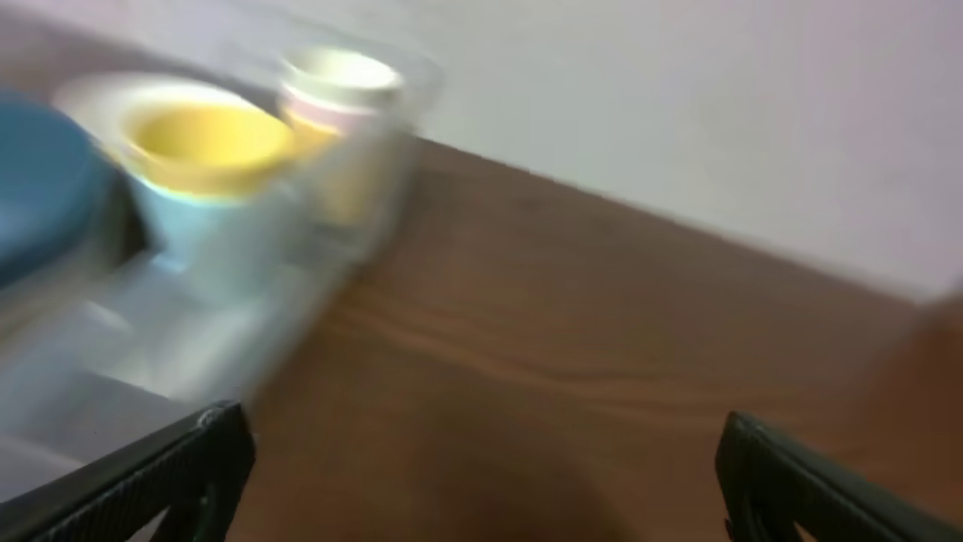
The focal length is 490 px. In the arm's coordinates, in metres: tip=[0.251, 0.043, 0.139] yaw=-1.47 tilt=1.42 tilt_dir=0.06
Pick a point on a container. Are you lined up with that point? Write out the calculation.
Container: at (166, 354)
Going straight down, the gripper lands: below the image
Gap right in the image ≈ -0.140 m
Gap up in the image ≈ 0.132 m
Image right, in the arm's axes = (cos(yaw), sin(yaw)) = (cos(-1.47), sin(-1.47)) = (0.101, -0.995)
Image up, in the arm's axes = (-sin(yaw), cos(yaw)) = (0.995, 0.101)
Move = gap right × image right + gap up × image up = -0.140 × (0.101, -0.995) + 0.132 × (0.995, 0.101) = (0.117, 0.153) m
Goal = tip + move = (0.251, 0.043) + (0.117, 0.153) = (0.368, 0.196) m
Length of the move = √(0.117² + 0.153²) = 0.193 m
Lined up (within 0.02 m)? 0.193 ≥ 0.02, so no
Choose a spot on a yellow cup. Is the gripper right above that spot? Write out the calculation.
Yellow cup: at (211, 136)
Going straight down, the gripper lands: below the image
Gap right in the image ≈ -0.140 m
Gap up in the image ≈ 0.197 m
Image right, in the arm's axes = (cos(yaw), sin(yaw)) = (cos(-1.47), sin(-1.47)) = (0.101, -0.995)
Image up, in the arm's axes = (-sin(yaw), cos(yaw)) = (0.995, 0.101)
Move = gap right × image right + gap up × image up = -0.140 × (0.101, -0.995) + 0.197 × (0.995, 0.101) = (0.182, 0.159) m
Goal = tip + move = (0.251, 0.043) + (0.182, 0.159) = (0.433, 0.202) m
Length of the move = √(0.182² + 0.159²) = 0.242 m
Lined up (within 0.02 m)? 0.242 ≥ 0.02, so no
